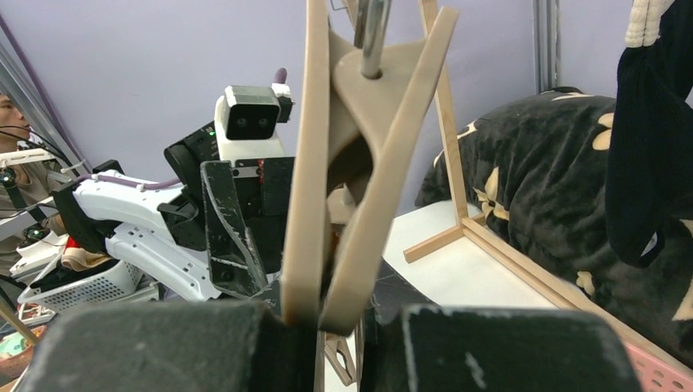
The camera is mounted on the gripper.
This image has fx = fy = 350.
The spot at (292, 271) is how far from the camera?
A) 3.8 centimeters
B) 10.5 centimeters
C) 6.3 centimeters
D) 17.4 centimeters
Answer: C
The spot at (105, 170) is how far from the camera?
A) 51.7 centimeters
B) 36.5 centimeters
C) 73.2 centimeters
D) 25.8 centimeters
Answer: A
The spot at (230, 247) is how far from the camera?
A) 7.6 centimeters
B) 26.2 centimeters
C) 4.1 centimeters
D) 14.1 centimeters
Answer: B
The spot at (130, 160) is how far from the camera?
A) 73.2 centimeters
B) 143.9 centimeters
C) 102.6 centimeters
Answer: A
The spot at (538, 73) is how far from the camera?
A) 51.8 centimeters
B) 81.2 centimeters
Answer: B
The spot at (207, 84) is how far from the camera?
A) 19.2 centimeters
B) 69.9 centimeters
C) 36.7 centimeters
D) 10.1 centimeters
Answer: B
